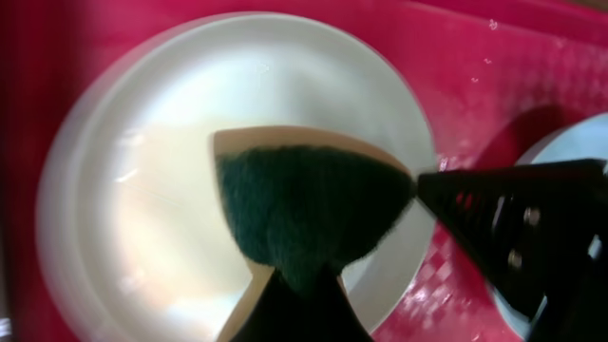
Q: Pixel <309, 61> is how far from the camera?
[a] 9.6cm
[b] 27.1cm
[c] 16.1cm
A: [c]
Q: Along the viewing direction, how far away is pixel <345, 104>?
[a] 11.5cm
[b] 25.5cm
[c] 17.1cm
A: [c]
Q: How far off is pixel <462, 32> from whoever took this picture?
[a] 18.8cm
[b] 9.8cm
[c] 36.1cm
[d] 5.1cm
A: [a]
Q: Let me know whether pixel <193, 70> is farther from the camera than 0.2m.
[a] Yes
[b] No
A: [b]
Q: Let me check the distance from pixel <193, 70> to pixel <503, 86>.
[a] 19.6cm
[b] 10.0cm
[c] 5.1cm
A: [a]
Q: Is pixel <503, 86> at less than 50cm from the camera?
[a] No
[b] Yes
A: [b]
